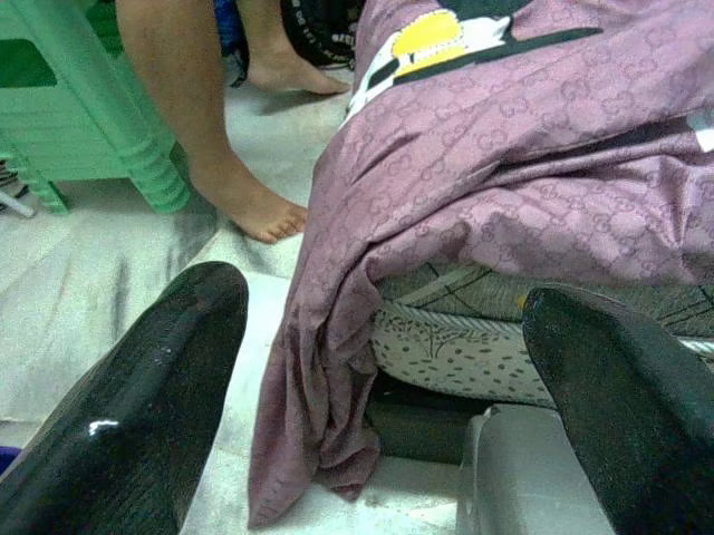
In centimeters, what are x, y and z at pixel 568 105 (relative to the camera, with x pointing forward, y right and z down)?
(25.2, 11.7, -9.0)

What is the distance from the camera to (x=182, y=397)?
6.7 centimetres

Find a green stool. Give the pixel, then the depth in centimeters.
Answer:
(90, 112), 77.8 centimeters

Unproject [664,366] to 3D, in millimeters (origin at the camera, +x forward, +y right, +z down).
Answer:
(62, 42, 14)

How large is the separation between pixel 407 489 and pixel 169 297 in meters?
0.588

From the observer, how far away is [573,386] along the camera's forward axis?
0.270 feet

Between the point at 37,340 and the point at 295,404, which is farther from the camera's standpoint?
the point at 37,340

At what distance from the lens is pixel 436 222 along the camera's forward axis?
249 millimetres

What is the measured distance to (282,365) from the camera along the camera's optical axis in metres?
0.387

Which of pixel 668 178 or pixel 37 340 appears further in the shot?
pixel 37 340

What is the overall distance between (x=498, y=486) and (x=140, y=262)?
2.726 ft

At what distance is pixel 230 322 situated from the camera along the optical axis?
0.299 ft

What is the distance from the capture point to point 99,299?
845 millimetres

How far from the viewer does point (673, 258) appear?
0.749ft

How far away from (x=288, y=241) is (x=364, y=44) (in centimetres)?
44.2

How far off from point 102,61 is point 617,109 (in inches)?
30.52

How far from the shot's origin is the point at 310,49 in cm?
114.9

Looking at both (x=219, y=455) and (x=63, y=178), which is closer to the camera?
(x=219, y=455)
